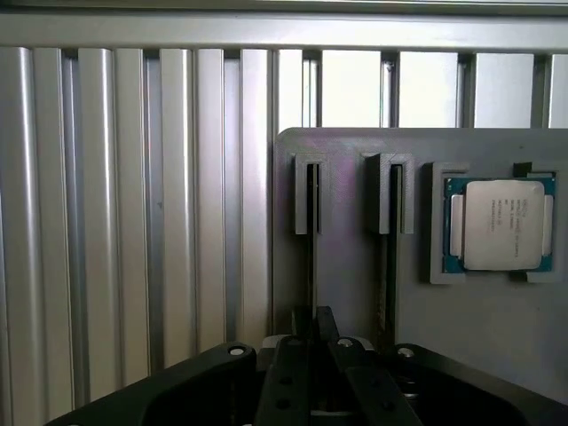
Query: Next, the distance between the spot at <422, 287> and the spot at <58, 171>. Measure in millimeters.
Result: Approximately 194 mm.
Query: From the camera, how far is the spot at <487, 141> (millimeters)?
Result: Its depth is about 172 mm.
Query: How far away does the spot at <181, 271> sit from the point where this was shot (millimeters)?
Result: It's 180 mm away.
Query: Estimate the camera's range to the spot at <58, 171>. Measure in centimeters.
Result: About 17.6 cm from the camera.
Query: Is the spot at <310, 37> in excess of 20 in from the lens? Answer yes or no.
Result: No.
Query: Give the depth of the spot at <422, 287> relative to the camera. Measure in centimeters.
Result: About 17.5 cm from the camera.
